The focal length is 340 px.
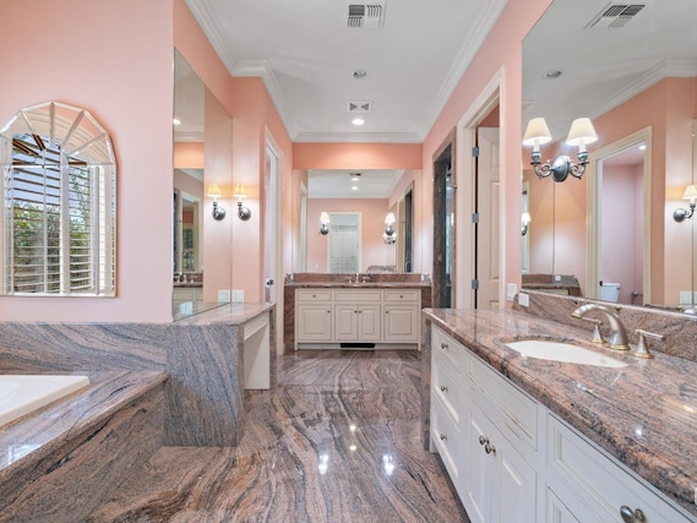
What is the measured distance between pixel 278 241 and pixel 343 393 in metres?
1.77

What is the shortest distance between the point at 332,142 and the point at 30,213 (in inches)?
129

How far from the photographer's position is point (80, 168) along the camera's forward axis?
1.95 metres

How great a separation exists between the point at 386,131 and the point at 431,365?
3.32 meters

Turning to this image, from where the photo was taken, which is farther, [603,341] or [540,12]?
[540,12]

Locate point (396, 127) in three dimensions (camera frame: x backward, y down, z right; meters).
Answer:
(-4.23, -1.67, 0.60)

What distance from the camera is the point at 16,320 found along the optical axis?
6.54ft

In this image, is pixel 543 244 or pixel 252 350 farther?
pixel 252 350

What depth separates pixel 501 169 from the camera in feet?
7.15

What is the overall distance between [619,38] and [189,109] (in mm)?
2268

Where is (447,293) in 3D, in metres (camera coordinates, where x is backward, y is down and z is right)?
(-4.03, 0.38, 1.19)

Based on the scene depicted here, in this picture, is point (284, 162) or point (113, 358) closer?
point (113, 358)

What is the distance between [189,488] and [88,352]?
949 millimetres

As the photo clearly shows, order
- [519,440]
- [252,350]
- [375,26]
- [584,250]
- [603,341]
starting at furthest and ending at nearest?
[252,350]
[375,26]
[584,250]
[603,341]
[519,440]

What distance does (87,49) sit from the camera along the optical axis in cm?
195

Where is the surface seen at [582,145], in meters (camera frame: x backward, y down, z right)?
(-1.53, -0.53, 1.06)

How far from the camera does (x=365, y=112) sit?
3802 millimetres

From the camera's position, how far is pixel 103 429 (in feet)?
4.85

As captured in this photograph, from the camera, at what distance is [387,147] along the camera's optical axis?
4.51m

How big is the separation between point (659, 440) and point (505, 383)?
1.65 feet

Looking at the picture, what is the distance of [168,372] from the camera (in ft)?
6.43

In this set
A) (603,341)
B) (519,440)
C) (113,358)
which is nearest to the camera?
(519,440)

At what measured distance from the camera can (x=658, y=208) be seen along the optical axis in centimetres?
117
